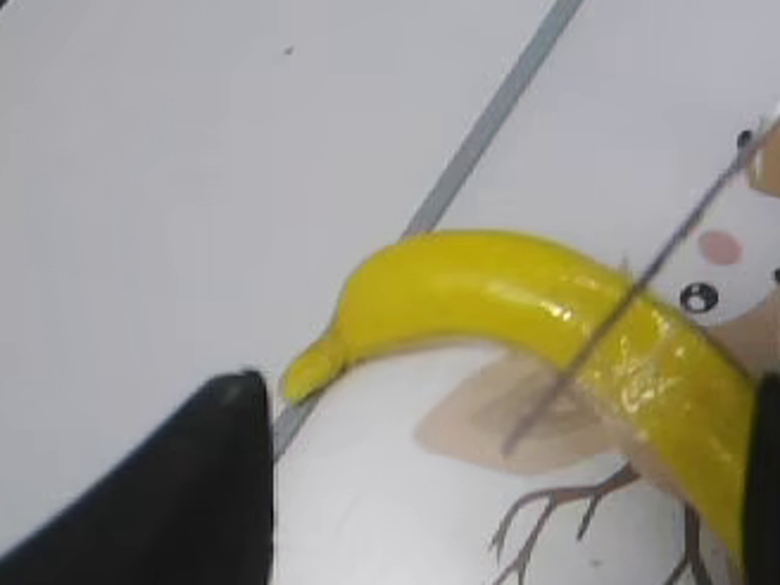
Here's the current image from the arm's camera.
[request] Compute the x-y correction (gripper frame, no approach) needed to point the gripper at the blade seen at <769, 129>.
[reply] right: 8.1 cm, down: 4.4 cm
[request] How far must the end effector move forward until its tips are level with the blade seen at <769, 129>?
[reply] 23.1 cm
